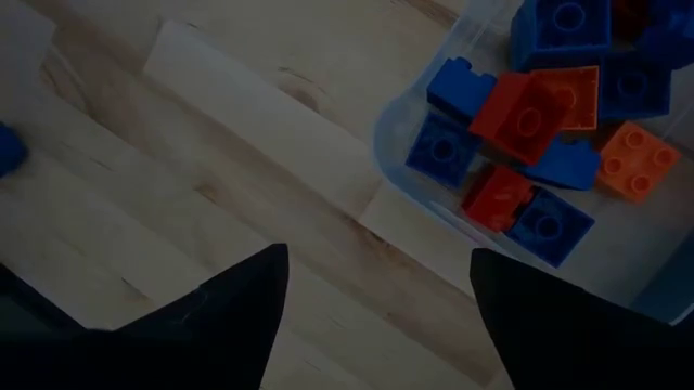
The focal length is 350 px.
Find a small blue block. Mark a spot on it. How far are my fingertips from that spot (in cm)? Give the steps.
Where the fingertips would meet: at (383, 257), depth: about 10.9 cm
Small blue block: at (553, 225), depth: about 18.7 cm
Ahead = object depth - fingertip depth = 18.7 - 10.9 = 7.8 cm
Right of the fingertips: about 9.8 cm
Down from the fingertips: about -0.3 cm
Distance = sqrt(ahead^2 + right^2 + down^2) = sqrt(7.8^2 + 9.8^2 + (-0.3)^2) = 12.5 cm
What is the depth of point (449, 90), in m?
0.180
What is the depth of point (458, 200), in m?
0.218
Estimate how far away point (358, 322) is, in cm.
23.6
